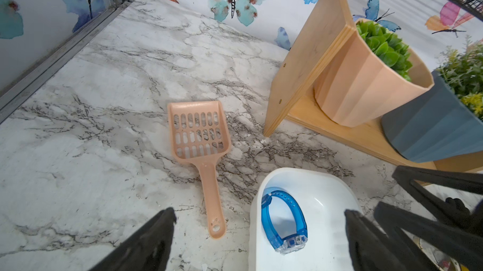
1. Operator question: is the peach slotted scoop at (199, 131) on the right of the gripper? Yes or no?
no
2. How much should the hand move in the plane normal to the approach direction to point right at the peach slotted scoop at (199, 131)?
10 centimetres to the left and 7 centimetres down
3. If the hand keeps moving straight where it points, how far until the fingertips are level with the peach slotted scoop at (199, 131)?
~20 centimetres
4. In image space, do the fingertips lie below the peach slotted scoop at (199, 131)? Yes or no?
yes
